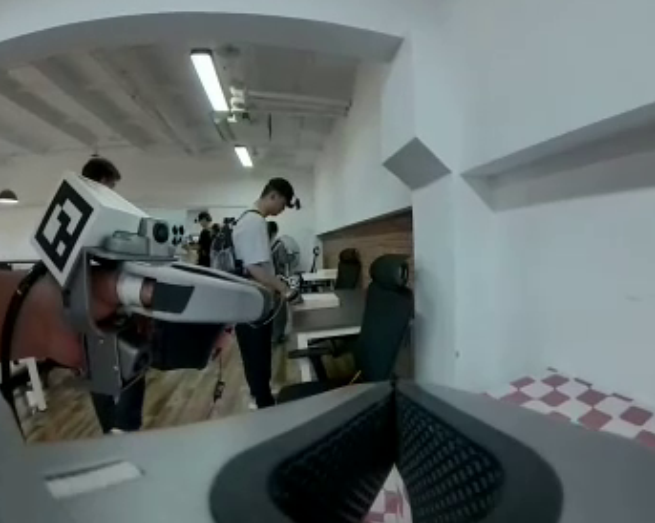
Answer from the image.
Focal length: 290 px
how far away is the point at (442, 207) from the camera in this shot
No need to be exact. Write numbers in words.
One thousand one hundred twenty-three millimetres
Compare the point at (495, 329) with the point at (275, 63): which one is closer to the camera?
The point at (495, 329)
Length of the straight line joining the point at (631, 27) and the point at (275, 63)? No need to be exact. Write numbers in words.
Three thousand three hundred fifty millimetres
